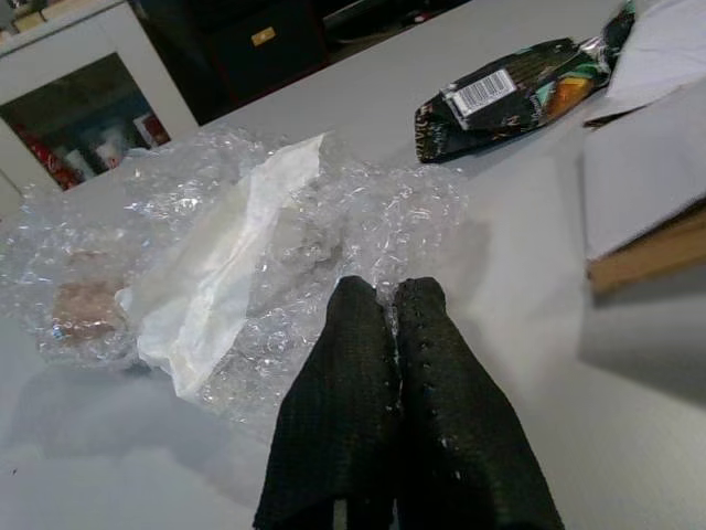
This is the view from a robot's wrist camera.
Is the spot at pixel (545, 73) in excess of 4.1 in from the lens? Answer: Yes.
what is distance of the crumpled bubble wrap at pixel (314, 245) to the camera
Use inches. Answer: ~5.2 in.
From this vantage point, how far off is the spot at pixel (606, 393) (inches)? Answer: ~4.0 in.
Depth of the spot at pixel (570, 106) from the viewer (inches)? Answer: ~7.9 in.
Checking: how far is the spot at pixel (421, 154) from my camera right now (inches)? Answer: ~8.1 in.
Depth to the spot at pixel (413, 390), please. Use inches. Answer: ~2.6 in.
